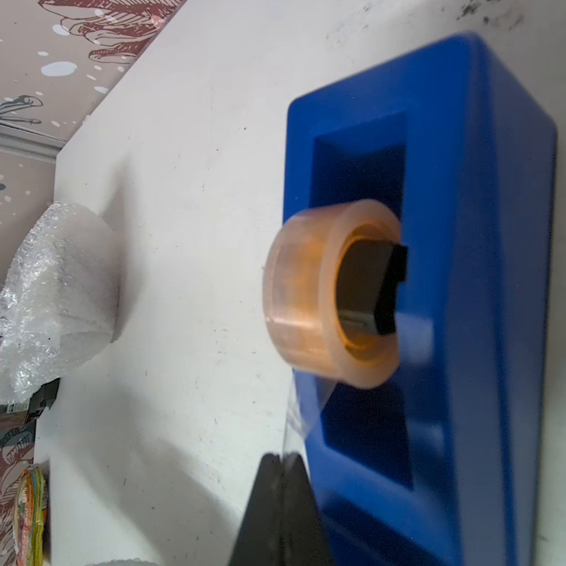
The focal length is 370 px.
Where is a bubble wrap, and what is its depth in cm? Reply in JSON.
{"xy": [52, 315], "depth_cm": 32.9}
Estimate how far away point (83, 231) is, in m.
0.375
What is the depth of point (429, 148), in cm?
8.3
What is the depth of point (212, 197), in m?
0.279
